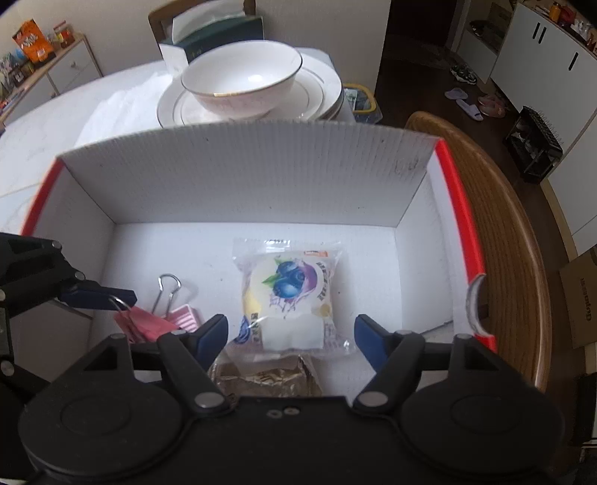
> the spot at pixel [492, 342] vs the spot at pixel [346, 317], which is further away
the spot at pixel [346, 317]
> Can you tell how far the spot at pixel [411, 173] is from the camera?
172 mm
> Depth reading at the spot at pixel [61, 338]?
160 mm
